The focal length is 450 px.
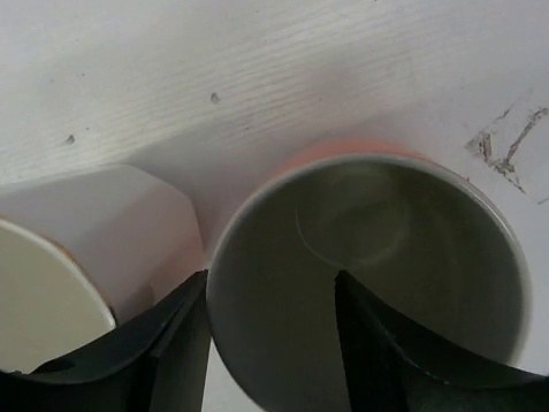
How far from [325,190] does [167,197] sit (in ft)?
0.224

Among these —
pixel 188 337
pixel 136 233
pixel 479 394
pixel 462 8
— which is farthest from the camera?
pixel 462 8

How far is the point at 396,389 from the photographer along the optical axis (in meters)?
0.077

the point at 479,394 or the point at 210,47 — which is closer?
the point at 479,394

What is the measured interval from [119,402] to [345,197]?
148 mm

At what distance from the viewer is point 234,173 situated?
8.42 inches

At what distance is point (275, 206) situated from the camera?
0.612ft

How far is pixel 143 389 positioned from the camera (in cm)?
7.1

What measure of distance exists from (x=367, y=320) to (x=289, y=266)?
83mm

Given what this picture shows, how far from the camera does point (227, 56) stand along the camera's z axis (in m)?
0.201

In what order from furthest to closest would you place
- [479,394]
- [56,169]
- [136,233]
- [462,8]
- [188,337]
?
[56,169]
[462,8]
[136,233]
[188,337]
[479,394]

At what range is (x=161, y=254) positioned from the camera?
0.159 m

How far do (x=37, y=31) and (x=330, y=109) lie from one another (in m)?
0.139

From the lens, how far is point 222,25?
19.8 centimetres

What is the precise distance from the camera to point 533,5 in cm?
18.3

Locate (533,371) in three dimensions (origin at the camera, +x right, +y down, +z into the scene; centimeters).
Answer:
(13.4, 8.5, 23.0)

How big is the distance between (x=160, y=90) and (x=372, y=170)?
0.103 meters

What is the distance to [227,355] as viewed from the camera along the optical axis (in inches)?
4.81

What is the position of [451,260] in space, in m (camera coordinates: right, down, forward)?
(0.063, 0.019, 0.160)

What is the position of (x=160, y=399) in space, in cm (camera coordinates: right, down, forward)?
(-2.0, 3.5, 8.0)

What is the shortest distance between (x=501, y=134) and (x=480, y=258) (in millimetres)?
81

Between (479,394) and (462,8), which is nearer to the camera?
(479,394)

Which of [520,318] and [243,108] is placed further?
[243,108]
